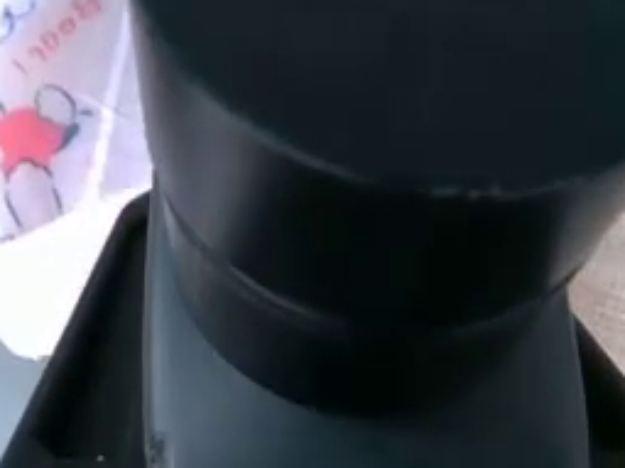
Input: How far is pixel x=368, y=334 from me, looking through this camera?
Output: 2.3 in
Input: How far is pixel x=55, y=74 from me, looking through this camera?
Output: 18.5 in
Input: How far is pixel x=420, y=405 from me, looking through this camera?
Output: 2.8 in
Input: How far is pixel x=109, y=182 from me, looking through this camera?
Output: 18.1 in
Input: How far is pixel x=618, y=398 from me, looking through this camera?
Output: 3.7 in
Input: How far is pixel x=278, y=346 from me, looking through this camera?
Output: 2.5 in
